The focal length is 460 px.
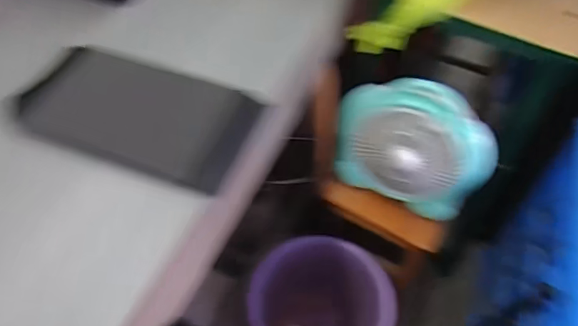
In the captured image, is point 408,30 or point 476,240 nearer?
point 408,30

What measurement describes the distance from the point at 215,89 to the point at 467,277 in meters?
0.867

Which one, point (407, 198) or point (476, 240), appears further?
point (476, 240)

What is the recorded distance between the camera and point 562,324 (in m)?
0.625

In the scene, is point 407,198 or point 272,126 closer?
point 272,126

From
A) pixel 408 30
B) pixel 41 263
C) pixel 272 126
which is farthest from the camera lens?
pixel 408 30

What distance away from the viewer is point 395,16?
0.728 metres

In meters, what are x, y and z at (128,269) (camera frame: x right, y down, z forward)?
(-0.160, 0.106, 0.460)

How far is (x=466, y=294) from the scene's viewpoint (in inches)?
45.03

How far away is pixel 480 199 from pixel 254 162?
2.396 feet

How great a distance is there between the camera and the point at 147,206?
501 millimetres

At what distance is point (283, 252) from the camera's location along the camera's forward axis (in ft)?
3.111

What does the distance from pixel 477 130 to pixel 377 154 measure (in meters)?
0.169

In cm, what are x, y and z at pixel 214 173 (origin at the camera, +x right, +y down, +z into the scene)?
(-8.5, 1.2, 52.6)

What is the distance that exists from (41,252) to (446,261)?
0.951 metres

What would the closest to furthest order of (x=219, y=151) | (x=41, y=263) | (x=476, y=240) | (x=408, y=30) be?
(x=41, y=263) → (x=219, y=151) → (x=408, y=30) → (x=476, y=240)

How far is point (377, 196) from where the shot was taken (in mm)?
843

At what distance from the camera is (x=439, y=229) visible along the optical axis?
2.683ft

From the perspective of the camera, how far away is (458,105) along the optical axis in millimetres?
697

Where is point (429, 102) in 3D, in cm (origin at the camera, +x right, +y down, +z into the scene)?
(21.7, -9.3, 71.2)

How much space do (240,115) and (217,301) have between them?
53.1 cm

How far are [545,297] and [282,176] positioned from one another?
57.3 cm

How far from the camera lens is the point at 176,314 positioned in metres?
0.534
